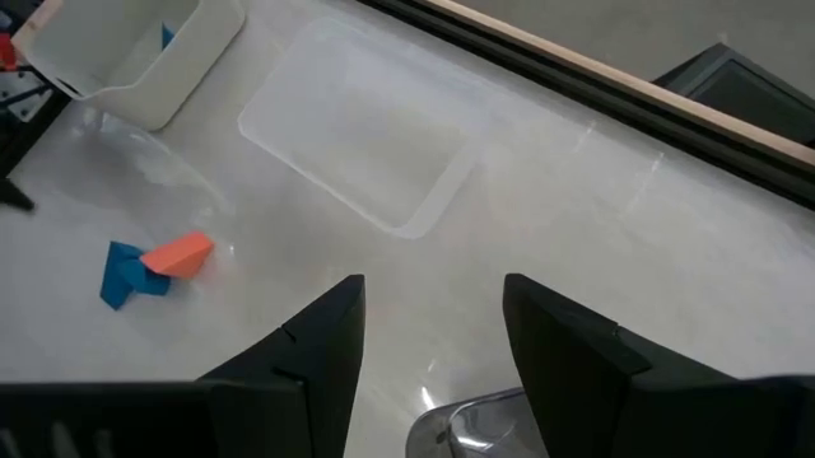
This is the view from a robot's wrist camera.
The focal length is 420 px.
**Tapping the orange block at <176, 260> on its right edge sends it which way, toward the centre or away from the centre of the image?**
away from the centre

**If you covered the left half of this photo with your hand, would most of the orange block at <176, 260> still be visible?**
no

